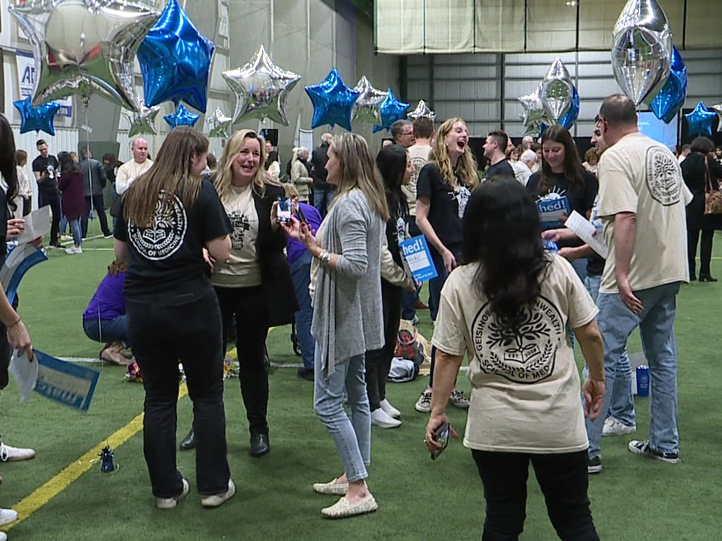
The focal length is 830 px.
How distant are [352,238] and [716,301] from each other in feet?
22.7

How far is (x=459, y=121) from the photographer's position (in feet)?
17.7

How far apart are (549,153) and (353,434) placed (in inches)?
90.7

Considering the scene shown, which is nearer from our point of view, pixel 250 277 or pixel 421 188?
pixel 250 277

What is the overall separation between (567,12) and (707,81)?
7.91 m

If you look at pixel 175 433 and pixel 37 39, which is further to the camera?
pixel 37 39

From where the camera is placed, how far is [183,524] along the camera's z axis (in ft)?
12.0

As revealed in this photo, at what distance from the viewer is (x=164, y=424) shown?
3715mm

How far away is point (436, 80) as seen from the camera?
33871mm

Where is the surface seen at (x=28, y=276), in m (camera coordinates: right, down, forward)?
(-4.47, 0.08, 11.04)

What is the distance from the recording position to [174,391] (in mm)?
3741

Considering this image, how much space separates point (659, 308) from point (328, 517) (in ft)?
6.46

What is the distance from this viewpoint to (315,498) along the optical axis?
157 inches

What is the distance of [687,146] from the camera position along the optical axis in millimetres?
14476

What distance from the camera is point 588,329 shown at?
2.60 metres

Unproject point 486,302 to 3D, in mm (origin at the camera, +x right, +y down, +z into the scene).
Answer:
(375, 96, 2514)

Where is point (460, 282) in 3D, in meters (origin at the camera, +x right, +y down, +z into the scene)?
(0.30, 0.04, 2.56)

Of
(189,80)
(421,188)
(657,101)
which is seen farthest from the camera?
(657,101)

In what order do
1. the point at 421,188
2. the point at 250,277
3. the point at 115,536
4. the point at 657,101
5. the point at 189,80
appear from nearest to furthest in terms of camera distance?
the point at 115,536 → the point at 250,277 → the point at 421,188 → the point at 189,80 → the point at 657,101

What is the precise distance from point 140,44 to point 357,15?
966 inches

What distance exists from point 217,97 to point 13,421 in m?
17.1

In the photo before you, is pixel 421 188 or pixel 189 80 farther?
pixel 189 80

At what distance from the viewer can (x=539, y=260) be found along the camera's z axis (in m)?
2.48
